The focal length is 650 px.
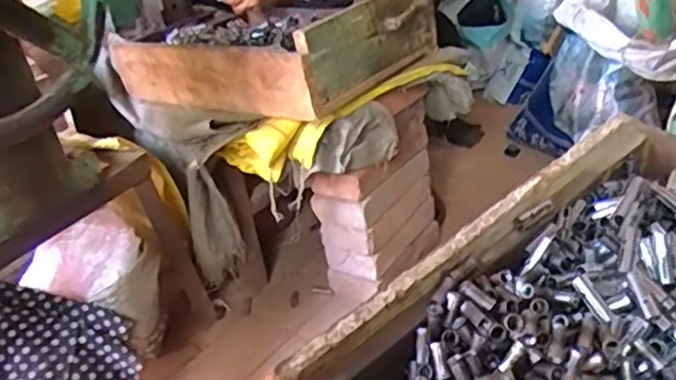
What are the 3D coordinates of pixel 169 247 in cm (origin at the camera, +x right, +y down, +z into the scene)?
(-29.7, 10.2, 115.0)

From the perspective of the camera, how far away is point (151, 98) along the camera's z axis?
116.6 cm

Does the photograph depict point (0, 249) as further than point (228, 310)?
No

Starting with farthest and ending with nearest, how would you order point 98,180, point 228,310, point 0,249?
point 228,310, point 98,180, point 0,249

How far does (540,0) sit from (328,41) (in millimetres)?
1015

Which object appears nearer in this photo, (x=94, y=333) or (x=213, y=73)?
(x=94, y=333)

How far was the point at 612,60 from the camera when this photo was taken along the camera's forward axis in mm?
1416

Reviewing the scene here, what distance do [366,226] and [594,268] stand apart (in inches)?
26.17

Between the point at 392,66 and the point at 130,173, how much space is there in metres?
0.45

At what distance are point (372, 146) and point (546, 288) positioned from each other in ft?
2.03

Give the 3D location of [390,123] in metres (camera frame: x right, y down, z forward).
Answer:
(0.086, -0.108, 1.058)

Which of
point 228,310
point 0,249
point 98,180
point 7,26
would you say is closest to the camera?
point 7,26

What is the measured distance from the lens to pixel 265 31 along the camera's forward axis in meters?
1.00

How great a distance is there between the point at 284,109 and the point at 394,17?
0.754ft

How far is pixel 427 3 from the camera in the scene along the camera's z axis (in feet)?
3.54

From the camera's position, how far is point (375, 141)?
3.447 feet

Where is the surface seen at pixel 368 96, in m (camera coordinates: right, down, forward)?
(0.049, -0.149, 1.040)

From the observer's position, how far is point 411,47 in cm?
106.8

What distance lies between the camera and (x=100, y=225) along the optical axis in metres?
0.97

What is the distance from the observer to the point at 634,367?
42.6 cm

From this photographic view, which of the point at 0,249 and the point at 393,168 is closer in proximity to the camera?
the point at 0,249

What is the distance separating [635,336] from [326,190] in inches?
28.87

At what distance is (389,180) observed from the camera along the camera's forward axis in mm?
1150
